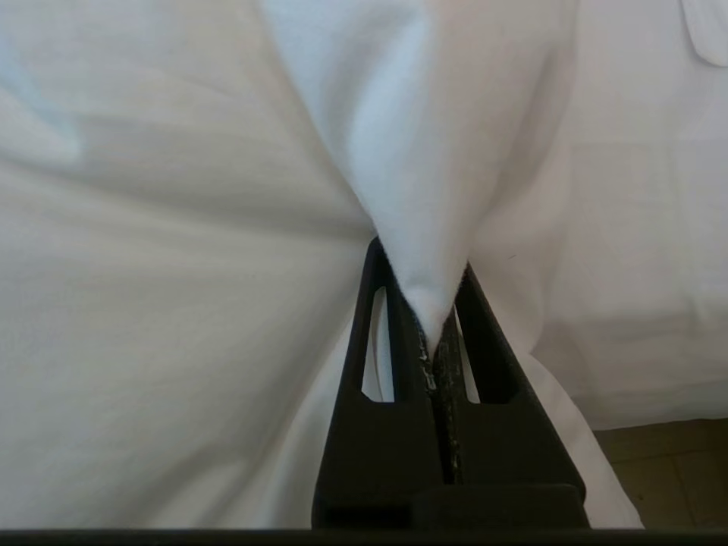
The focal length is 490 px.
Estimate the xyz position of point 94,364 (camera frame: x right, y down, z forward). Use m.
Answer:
(-0.091, 0.031, 0.167)

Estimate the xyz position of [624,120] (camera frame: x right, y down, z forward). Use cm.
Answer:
(9.1, -5.3, 16.7)

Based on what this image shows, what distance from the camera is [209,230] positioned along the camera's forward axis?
171 mm

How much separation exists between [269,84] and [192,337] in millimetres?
91

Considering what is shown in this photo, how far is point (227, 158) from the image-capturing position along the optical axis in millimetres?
167

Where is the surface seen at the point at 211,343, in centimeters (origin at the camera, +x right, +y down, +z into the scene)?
(-5.2, 2.4, 16.7)

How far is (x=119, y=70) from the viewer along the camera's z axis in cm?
17.1

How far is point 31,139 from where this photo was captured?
0.170 meters

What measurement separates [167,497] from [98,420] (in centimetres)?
3.4

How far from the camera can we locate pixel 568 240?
16.8cm

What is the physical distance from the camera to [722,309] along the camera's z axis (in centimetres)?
16.7

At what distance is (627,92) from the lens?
0.168 meters

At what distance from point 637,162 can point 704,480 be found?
0.568 meters

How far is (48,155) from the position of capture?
16.9 centimetres

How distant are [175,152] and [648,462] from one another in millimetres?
632

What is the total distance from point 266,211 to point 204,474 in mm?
91

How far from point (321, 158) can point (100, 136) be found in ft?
0.247

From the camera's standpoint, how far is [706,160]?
6.46 inches
